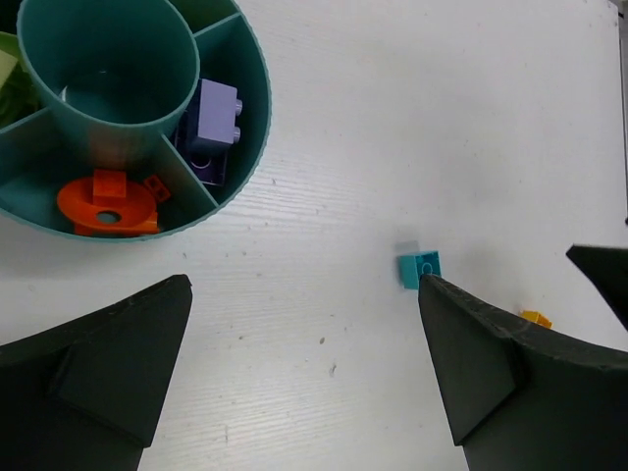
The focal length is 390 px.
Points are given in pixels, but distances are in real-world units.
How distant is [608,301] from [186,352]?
0.312 meters

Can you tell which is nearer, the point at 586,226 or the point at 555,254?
the point at 555,254

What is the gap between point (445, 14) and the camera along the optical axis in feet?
1.362

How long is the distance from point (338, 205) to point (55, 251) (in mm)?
209

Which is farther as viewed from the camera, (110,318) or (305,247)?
(305,247)

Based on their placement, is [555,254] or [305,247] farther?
[555,254]

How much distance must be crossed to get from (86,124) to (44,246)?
0.121m

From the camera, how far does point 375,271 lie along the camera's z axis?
351 millimetres

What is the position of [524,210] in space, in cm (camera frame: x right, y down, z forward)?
(25.5, -3.7, 46.8)

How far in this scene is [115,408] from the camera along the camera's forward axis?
3.78 inches

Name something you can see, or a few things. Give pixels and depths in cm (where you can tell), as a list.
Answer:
- round teal dish [257, 147]: 20.3 cm
- lilac brick [214, 117]: 20.2 cm
- small teal brick [419, 268]

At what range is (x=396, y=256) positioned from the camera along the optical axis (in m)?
0.365

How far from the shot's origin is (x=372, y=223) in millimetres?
352

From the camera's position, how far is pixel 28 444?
69 millimetres

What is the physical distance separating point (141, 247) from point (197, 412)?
0.399 feet

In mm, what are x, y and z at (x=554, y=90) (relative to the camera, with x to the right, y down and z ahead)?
(323, -204, 515)

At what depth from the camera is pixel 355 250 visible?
34.2 centimetres

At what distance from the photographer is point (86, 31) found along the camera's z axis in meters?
0.174
